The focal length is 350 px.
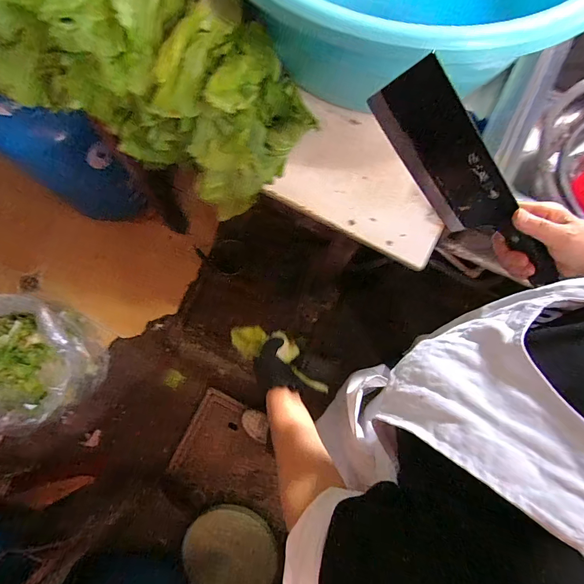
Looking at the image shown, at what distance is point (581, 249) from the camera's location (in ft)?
1.125

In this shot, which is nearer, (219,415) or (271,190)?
(271,190)

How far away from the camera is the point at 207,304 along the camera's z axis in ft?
4.543

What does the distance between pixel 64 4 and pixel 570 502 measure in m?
0.668

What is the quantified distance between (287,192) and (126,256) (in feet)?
3.224

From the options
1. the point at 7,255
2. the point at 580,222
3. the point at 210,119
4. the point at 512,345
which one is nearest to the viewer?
the point at 512,345

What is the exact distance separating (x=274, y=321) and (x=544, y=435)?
128.9cm

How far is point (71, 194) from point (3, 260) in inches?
16.72

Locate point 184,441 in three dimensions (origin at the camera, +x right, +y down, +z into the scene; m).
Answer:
(-0.379, 0.527, 1.224)

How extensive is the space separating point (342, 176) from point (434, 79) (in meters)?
0.333

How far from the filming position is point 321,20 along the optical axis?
42.1 centimetres

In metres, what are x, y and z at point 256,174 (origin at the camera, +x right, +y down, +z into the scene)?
(-0.059, -0.198, 0.583)

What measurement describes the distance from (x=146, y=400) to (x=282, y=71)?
1.174 meters

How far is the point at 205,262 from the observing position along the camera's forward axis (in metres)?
1.307

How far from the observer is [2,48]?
20.84 inches

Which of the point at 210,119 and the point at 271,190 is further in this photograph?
the point at 271,190

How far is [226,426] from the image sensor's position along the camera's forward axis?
1.256 m

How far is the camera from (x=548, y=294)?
0.290 metres

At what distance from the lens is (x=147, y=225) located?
134.3 cm

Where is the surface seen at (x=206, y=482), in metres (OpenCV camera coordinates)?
(-0.294, 0.657, 1.194)

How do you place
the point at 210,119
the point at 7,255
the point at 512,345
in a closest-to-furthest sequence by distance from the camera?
the point at 512,345
the point at 210,119
the point at 7,255

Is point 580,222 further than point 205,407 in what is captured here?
No

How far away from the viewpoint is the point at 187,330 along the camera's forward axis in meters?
1.365
